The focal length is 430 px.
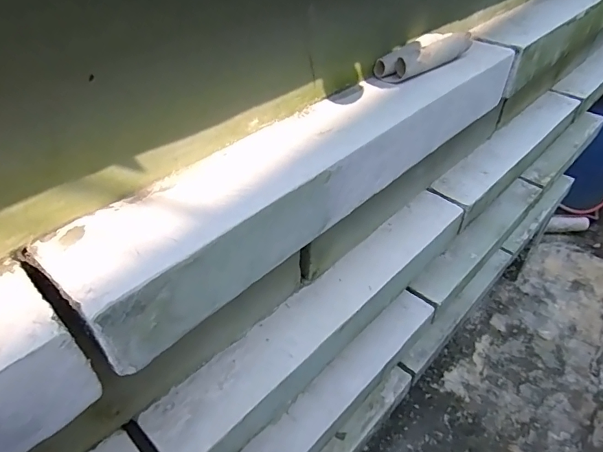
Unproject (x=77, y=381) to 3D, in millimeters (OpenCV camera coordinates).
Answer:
(-142, 98, 273)

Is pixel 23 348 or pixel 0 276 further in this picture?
pixel 0 276

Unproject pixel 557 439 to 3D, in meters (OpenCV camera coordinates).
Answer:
(0.913, 0.762, 1.517)

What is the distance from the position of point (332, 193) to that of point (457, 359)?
1572 mm

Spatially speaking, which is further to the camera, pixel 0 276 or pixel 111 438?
pixel 111 438

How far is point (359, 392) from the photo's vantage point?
81.0cm

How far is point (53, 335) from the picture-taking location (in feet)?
0.81

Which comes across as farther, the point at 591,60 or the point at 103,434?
the point at 591,60

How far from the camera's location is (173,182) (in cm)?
35.4

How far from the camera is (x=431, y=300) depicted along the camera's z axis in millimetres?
968

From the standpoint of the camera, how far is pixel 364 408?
3.482 ft

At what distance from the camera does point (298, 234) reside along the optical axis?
0.39 m

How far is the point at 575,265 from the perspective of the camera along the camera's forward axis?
205.2 cm

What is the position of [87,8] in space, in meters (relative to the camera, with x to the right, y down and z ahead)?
(-0.129, -0.131, 0.261)

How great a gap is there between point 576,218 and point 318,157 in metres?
2.30

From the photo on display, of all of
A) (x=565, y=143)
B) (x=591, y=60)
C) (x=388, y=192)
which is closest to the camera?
(x=388, y=192)

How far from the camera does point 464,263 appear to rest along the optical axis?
104.4cm

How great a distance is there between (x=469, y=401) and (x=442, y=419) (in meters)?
0.14

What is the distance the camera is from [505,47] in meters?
0.57

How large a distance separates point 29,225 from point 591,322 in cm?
218.9

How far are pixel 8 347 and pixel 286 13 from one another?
12.77 inches

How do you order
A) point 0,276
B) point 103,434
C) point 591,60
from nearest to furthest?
point 0,276 < point 103,434 < point 591,60

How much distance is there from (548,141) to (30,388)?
108.5 cm
